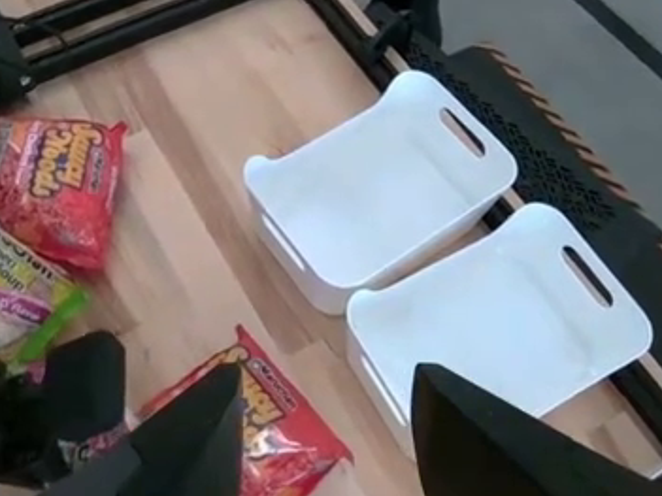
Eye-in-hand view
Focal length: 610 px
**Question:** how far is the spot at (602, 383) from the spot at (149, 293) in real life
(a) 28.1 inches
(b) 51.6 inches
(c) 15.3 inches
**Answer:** c

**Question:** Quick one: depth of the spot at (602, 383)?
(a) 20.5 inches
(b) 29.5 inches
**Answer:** a

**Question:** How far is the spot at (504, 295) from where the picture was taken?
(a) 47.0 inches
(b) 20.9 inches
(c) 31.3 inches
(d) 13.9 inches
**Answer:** b

